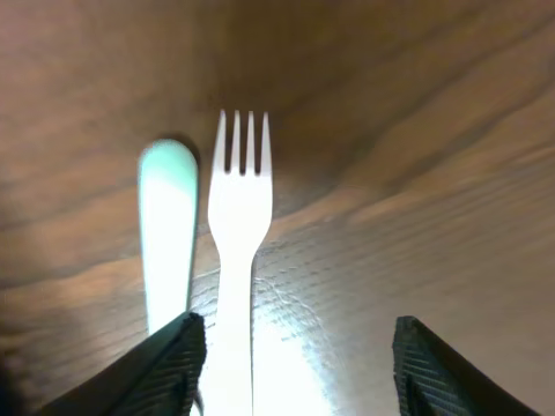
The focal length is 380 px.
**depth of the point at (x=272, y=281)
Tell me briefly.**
It's about 16.2cm away.

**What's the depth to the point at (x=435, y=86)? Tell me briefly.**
Roughly 15.0cm from the viewpoint.

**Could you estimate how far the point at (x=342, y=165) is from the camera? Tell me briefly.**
15.5cm from the camera.

